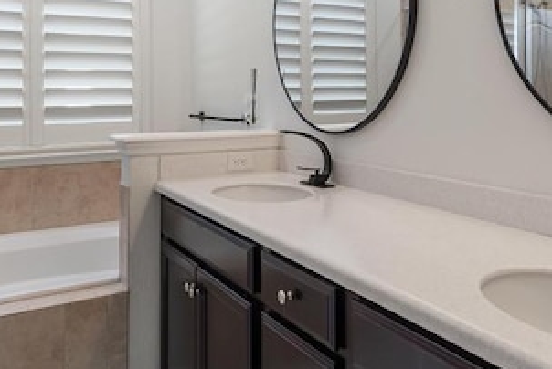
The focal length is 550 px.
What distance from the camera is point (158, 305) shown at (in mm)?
2377

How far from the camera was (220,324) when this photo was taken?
1.77 metres

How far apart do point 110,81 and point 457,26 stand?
229 cm

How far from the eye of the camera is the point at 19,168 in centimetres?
309

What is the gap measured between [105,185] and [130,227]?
3.80 feet

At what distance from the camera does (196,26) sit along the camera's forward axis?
3.37 m

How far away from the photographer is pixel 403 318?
3.33 ft

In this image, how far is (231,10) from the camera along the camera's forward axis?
2.91m

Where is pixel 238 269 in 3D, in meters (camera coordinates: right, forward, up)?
(-0.10, 1.62, -0.23)

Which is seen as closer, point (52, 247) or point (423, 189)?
point (423, 189)

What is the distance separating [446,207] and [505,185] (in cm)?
21

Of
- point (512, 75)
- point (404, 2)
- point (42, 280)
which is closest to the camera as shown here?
point (512, 75)

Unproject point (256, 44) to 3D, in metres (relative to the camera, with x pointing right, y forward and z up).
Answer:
(-0.09, 2.68, 0.70)

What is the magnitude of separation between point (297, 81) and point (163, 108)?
1.38 metres

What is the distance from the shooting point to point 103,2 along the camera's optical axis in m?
3.17

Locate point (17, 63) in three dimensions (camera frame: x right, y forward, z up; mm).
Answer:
(-1372, 2989, 661)

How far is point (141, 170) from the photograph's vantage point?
2.24 m

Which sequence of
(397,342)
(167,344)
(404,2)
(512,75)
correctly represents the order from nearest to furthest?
(397,342) < (512,75) < (404,2) < (167,344)

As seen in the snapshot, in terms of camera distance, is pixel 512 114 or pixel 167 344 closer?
pixel 512 114

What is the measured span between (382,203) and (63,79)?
7.08 ft

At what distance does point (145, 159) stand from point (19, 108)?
1.21 meters

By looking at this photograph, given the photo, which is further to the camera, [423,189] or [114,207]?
[114,207]

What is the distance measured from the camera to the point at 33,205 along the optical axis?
317 cm
